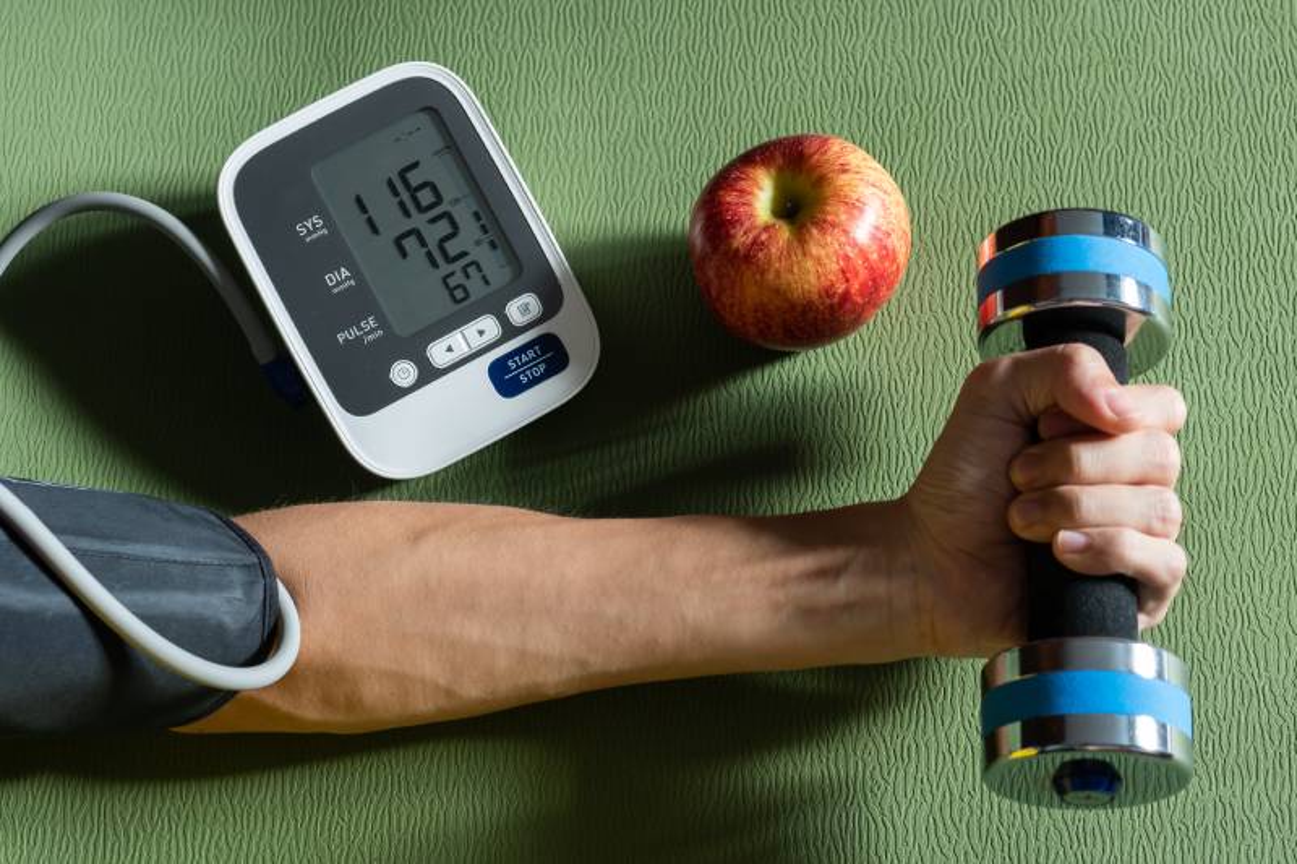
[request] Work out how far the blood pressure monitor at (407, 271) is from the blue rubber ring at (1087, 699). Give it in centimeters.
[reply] 28.8
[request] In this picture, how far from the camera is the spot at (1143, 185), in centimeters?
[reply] 71.7
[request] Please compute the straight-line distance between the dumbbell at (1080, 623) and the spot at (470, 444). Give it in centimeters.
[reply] 23.0
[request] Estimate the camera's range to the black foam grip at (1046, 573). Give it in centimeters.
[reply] 61.2
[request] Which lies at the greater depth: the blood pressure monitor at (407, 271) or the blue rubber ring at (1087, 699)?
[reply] blood pressure monitor
